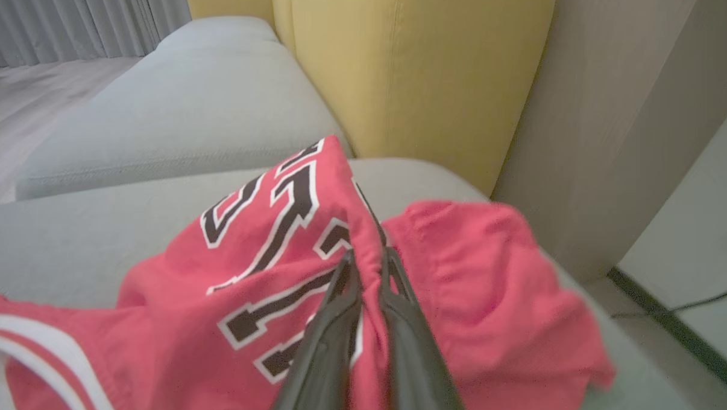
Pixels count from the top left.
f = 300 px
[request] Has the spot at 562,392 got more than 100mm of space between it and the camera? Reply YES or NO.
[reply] YES
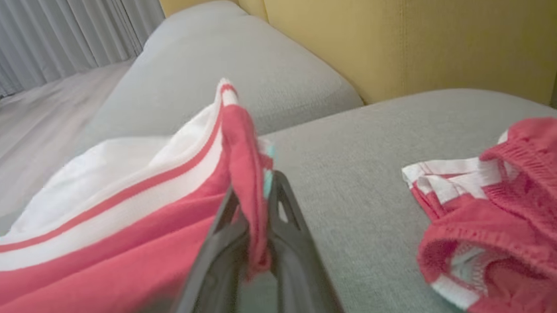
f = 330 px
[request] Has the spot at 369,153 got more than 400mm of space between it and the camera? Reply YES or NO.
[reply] NO
